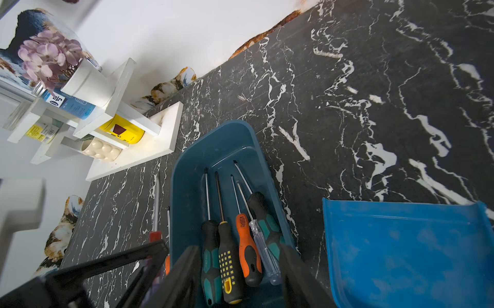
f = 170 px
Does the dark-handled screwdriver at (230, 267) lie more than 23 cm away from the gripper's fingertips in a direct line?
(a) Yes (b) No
b
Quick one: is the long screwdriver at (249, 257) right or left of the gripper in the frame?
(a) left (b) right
b
